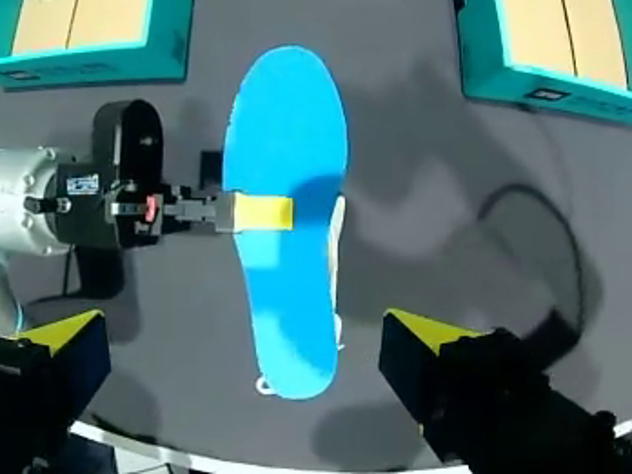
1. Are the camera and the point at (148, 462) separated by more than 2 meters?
no
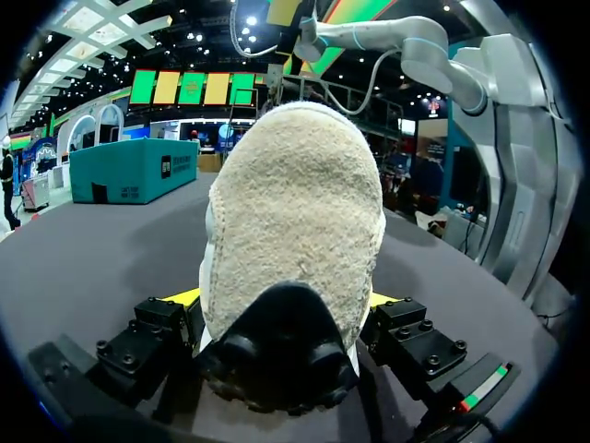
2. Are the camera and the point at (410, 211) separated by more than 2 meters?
yes
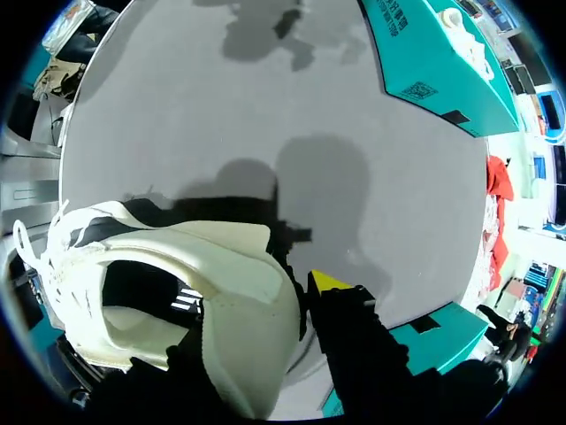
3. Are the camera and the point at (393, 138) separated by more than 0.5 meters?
no
